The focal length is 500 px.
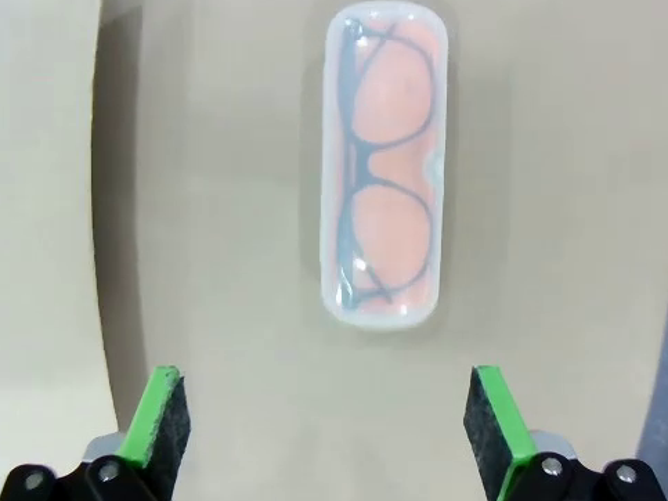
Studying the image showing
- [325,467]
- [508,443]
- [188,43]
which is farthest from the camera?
[325,467]

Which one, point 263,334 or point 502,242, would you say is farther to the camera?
point 263,334

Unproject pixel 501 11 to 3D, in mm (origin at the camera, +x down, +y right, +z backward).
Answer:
(-131, 90, -241)

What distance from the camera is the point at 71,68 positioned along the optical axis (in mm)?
235

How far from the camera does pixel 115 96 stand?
10.84 inches

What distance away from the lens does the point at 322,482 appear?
0.304m

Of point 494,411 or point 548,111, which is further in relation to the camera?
point 548,111

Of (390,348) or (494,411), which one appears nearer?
(494,411)

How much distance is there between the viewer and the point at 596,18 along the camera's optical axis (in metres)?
0.233

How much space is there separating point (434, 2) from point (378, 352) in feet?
0.652

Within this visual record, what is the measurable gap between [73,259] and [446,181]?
8.24 inches

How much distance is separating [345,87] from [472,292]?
132 millimetres

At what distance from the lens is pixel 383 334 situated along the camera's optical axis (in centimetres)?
28.0

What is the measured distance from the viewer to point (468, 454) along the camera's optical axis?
0.943ft

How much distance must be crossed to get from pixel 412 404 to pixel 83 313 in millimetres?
199

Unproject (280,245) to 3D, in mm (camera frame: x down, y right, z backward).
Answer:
(-3, -30, -278)

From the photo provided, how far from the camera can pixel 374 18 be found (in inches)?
9.85

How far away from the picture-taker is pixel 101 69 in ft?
0.899

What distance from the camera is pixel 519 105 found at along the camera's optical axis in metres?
0.249

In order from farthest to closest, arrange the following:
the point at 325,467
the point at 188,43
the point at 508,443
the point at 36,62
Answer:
the point at 325,467
the point at 188,43
the point at 36,62
the point at 508,443

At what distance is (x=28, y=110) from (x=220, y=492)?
273mm

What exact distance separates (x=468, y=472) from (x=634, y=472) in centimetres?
22.5

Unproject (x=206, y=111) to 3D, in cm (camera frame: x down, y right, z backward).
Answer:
(-7.8, -7.3, -27.0)
